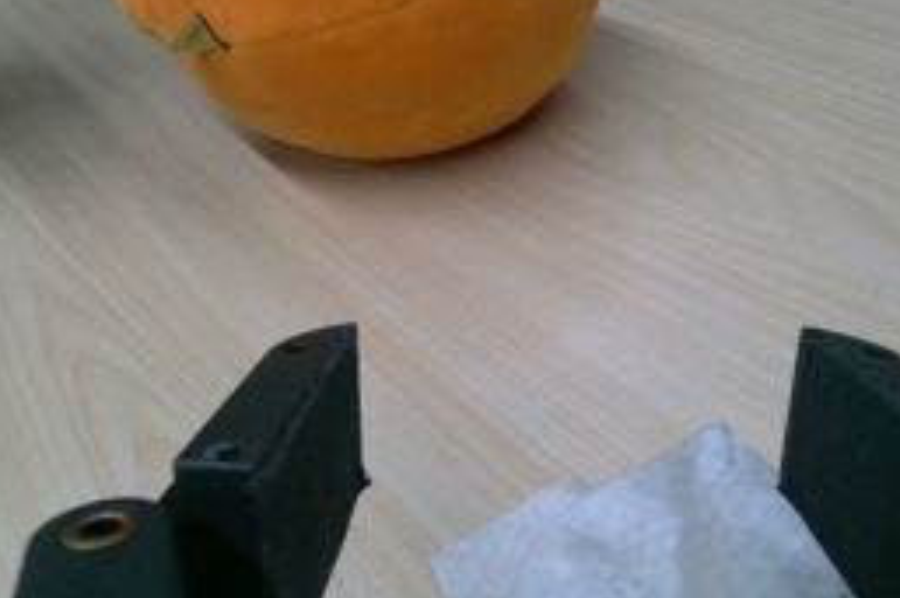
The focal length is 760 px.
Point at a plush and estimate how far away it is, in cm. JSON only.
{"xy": [372, 15], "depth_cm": 20.0}
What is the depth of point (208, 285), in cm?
23.4
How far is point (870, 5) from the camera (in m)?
0.280
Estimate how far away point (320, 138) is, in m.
0.235
